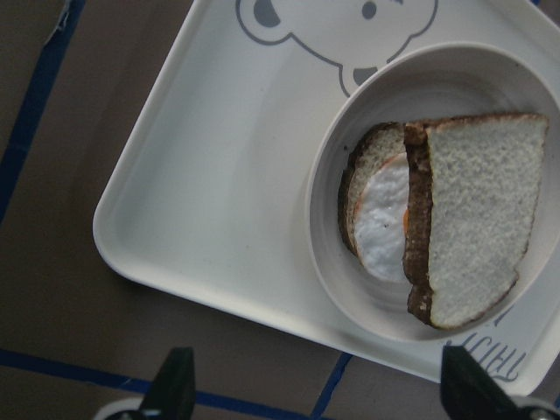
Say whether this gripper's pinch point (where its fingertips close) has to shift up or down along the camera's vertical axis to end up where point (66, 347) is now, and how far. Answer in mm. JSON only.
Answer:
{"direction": "down", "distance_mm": 22}

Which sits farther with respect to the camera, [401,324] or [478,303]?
[401,324]

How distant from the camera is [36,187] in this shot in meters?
0.213

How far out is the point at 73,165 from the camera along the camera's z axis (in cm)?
21.5

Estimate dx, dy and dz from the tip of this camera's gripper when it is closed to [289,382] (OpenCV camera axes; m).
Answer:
(-0.008, 0.064, 0.127)

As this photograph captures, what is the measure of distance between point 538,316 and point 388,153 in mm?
219

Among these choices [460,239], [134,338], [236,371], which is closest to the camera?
[460,239]

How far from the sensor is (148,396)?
113mm

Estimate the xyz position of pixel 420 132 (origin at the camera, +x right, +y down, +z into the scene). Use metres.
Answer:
(0.068, -0.039, 0.200)

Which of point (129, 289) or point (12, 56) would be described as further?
point (129, 289)

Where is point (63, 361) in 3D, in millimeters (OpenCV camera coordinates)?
(-129, 88, 238)

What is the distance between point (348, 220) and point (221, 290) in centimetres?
9.0

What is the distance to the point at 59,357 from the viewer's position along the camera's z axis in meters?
0.237

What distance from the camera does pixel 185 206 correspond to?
9.29 inches

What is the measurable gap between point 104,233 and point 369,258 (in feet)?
0.512

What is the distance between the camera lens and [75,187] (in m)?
0.218

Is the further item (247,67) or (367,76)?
(367,76)

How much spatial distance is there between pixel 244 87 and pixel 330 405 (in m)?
0.234

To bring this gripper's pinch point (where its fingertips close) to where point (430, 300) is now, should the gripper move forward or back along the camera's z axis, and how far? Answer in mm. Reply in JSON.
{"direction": "forward", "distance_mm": 73}

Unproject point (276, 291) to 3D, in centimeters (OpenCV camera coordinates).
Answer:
(-0.4, 5.2, 26.6)

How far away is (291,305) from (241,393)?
0.071m

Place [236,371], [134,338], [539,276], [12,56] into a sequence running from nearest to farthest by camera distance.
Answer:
1. [12,56]
2. [134,338]
3. [236,371]
4. [539,276]

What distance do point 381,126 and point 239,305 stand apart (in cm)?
14.2

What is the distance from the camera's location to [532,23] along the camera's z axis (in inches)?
10.67

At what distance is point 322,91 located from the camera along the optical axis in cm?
24.3

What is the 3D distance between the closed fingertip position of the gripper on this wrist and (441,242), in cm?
10.4

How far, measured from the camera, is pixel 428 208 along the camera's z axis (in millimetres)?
212
